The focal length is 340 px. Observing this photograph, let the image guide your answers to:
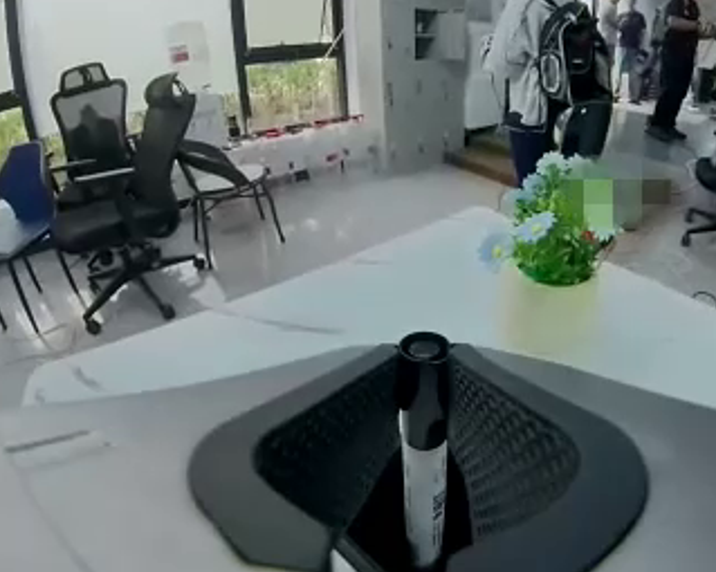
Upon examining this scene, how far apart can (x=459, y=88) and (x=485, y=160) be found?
0.73 meters

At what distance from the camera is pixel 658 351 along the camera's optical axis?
0.901ft

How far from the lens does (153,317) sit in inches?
64.01

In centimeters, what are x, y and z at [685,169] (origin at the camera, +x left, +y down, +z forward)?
(-251.2, -74.1, 175.4)

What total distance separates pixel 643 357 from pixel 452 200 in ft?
7.01

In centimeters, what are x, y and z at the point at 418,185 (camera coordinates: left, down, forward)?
(-46.1, -77.6, 252.6)

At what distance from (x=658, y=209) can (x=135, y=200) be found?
10.327 ft

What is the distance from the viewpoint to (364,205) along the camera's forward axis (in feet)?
7.70

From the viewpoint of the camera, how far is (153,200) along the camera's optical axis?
1.54 metres

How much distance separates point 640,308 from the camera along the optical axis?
321mm

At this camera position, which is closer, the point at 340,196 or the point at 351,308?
the point at 351,308

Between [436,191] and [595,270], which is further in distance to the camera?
[436,191]

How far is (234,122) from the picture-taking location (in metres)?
2.59

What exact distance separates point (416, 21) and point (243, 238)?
6.899ft

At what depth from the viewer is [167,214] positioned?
1.56 metres

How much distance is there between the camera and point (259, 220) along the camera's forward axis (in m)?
2.29

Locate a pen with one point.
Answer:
[425,463]

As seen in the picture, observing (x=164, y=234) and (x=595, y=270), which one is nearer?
(x=595, y=270)
